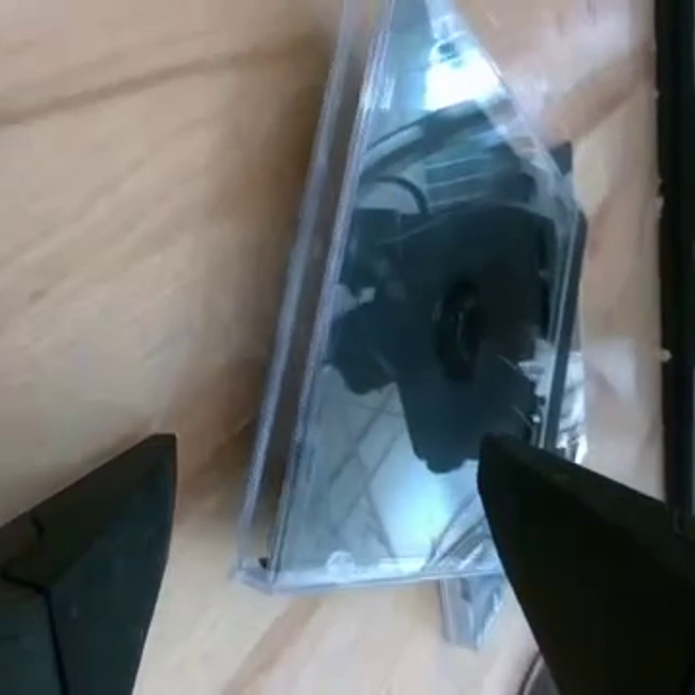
<question>Q: how far are the fingertips from the case @ (423, 336)? (Unit: cm) Tell me briefly.</question>
<answer>The distance separating the case @ (423, 336) from the fingertips is 5.1cm.</answer>
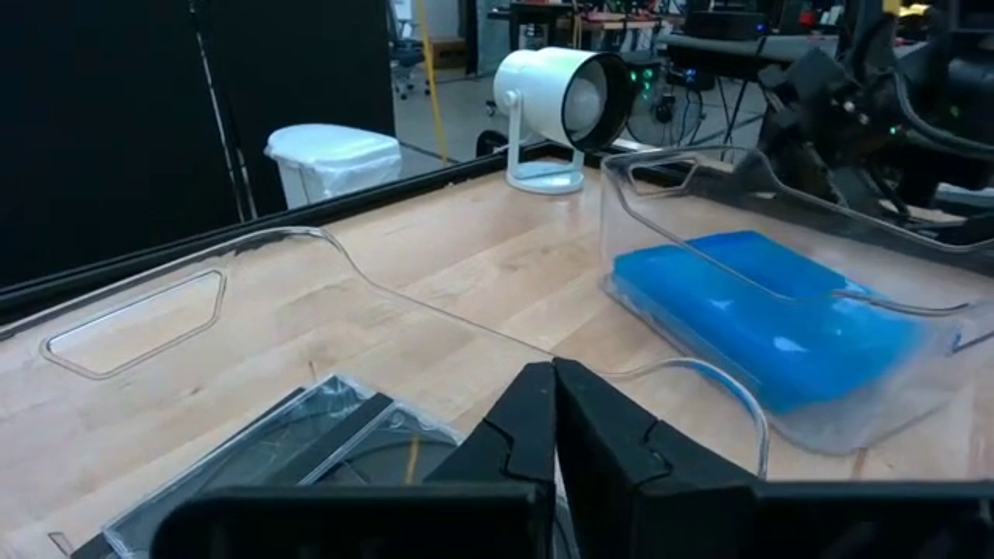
<question>Q: how far are the fingertips from the blue case @ (771, 347)? (Unit: cm) Tell me briefly.</question>
<answer>The distance separating the blue case @ (771, 347) from the fingertips is 28.1cm.</answer>
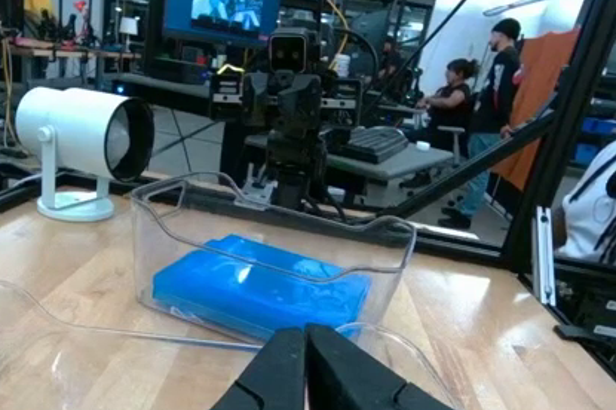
<question>Q: how far are the fingertips from the blue case @ (239, 294)? (Unit: cm) Tell me briefly.</question>
<answer>The distance separating the blue case @ (239, 294) from the fingertips is 34.1cm.</answer>
